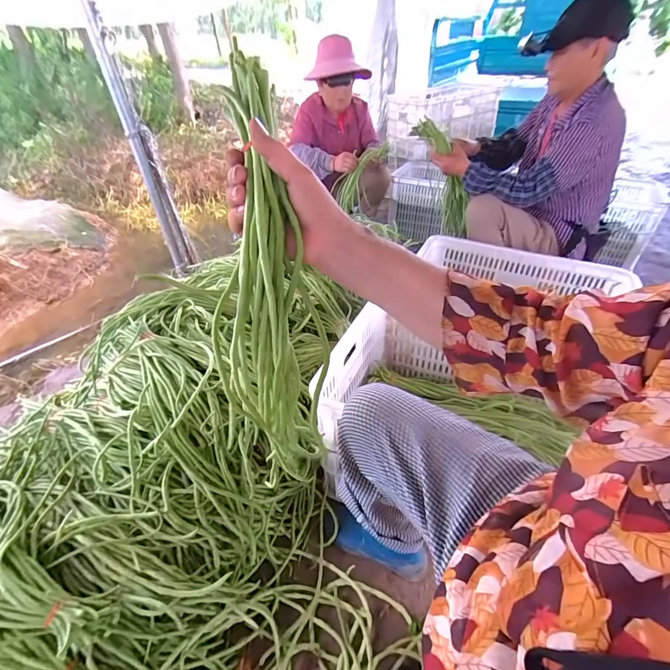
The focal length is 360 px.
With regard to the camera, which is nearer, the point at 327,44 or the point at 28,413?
the point at 28,413

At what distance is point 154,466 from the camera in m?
0.657

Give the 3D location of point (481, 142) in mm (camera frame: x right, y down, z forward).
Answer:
(532, -695, 1302)

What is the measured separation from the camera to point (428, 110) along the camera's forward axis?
209.7 centimetres

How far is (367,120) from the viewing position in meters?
1.705

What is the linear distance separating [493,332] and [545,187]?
1046 mm

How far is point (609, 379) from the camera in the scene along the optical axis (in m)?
0.262

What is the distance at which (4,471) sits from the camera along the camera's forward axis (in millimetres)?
713

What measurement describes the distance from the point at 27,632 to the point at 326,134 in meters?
1.805

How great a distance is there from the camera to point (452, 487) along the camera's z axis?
0.394 meters

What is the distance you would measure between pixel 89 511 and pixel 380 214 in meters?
2.213

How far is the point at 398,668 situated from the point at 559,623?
1.762ft

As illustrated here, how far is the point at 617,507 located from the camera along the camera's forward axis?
0.633 feet

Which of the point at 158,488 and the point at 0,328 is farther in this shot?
the point at 0,328

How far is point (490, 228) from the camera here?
1.235 m

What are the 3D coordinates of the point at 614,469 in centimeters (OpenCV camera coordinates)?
(16.8, 8.1, 20.9)

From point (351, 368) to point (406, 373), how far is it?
27.0 cm

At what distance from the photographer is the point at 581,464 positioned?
0.748ft

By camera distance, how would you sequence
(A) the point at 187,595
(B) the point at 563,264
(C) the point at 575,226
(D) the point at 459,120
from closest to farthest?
(A) the point at 187,595 → (B) the point at 563,264 → (C) the point at 575,226 → (D) the point at 459,120

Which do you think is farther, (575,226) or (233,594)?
(575,226)

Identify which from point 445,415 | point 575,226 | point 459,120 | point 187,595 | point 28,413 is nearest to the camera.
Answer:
point 445,415

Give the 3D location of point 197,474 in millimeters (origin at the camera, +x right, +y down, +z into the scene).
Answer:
(-242, 246, 641)

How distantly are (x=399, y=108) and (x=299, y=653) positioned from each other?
89.29 inches
